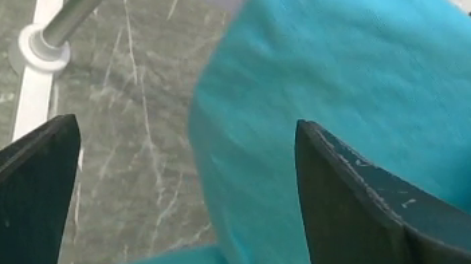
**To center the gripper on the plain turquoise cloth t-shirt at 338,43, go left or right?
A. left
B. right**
B. right

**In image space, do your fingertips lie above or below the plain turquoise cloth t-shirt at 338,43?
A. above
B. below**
B. below

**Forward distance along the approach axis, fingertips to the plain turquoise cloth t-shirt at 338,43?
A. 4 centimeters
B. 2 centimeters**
A. 4 centimeters

